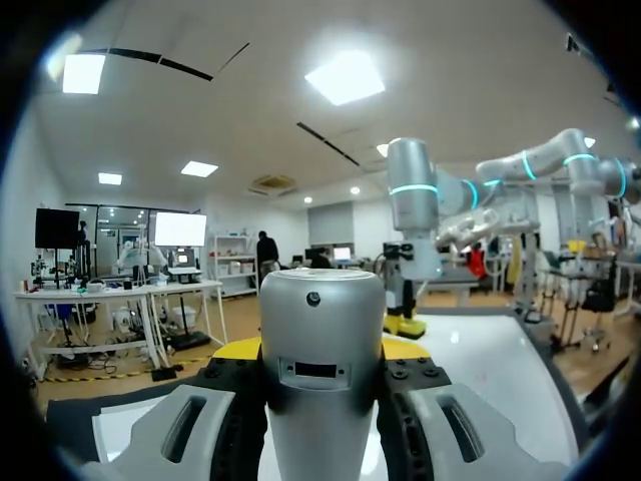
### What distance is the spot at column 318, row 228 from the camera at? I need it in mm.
6269 mm.

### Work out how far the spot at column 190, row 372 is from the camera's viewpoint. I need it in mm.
1339 mm.

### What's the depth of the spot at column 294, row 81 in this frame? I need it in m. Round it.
1.60 m.

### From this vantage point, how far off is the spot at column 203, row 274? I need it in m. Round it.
4.44 m.

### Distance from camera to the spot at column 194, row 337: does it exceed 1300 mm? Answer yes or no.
Yes.

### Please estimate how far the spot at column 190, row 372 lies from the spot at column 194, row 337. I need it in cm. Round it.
75 cm.

